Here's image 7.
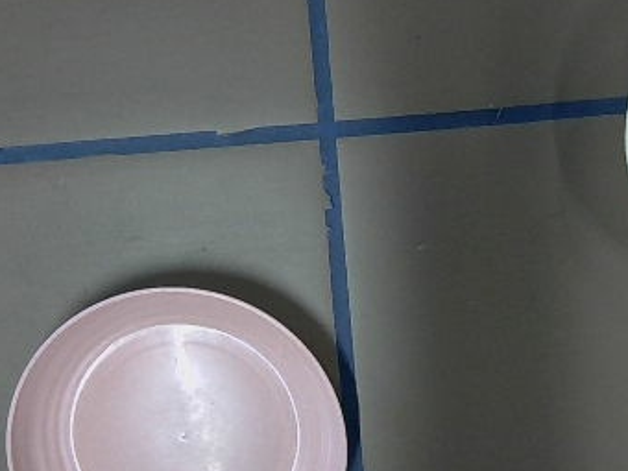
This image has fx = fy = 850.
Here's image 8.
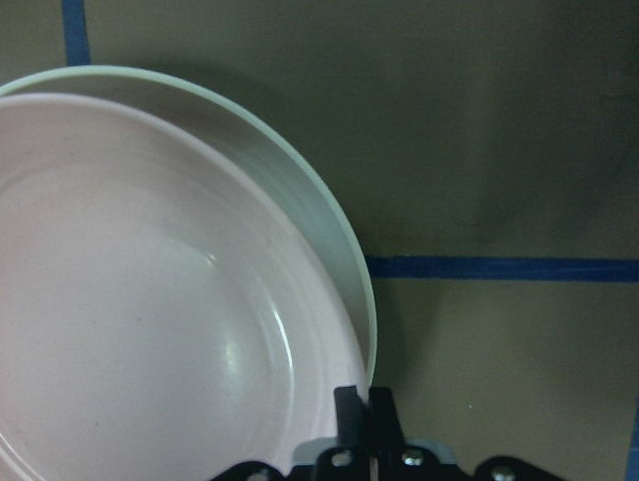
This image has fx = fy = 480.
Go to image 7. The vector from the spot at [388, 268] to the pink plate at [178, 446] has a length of 17.4 cm.
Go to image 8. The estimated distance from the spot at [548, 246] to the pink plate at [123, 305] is 18.0 cm.
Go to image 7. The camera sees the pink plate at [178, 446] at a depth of 54.8 cm.
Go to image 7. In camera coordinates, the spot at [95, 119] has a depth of 51.1 cm.
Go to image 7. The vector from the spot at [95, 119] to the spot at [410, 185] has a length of 19.0 cm.
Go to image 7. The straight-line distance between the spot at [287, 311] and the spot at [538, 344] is 15.6 cm.
